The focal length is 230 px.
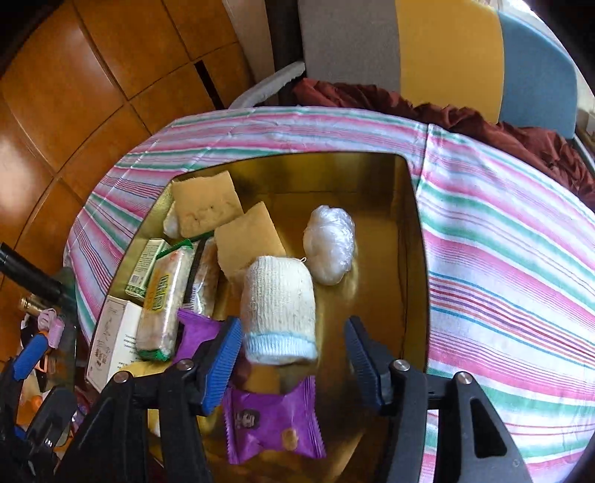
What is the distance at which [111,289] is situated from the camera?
0.185 metres

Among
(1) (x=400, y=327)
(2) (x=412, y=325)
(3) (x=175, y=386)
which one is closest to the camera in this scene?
(3) (x=175, y=386)

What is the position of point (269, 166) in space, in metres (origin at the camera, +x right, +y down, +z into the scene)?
(-0.024, -0.096, 0.223)

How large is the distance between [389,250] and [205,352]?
0.534ft

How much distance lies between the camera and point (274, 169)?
224 mm

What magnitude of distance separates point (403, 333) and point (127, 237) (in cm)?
40.5

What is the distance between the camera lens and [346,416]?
0.431 feet

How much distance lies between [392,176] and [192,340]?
21.4cm

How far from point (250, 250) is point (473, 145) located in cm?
34.0

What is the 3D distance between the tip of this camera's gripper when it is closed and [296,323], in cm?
0.6

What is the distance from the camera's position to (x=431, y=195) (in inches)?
8.10

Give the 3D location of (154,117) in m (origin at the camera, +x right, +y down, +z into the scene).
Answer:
(-0.577, -0.591, 0.685)

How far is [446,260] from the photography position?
170 mm

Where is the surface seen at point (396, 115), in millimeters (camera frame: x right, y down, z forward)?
(188, -260, 323)

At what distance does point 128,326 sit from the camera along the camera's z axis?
0.521ft

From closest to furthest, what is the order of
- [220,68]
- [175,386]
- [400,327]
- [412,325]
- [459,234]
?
[175,386] → [412,325] → [400,327] → [459,234] → [220,68]

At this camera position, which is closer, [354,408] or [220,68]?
[354,408]

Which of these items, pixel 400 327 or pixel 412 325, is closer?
pixel 412 325

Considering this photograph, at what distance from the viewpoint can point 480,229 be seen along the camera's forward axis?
170 mm

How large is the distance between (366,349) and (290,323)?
0.194ft

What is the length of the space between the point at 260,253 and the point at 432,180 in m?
0.209

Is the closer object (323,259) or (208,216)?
(323,259)

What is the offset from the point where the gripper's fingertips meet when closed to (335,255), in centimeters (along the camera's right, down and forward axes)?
(2.9, -3.9, 2.9)

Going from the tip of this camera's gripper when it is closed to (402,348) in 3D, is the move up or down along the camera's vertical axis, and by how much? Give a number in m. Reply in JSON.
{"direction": "down", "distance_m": 0.028}

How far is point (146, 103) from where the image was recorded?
0.622 m

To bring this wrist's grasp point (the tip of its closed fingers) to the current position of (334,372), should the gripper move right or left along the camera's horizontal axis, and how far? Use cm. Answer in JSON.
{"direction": "right", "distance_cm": 3.0}

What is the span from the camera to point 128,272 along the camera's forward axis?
207 millimetres
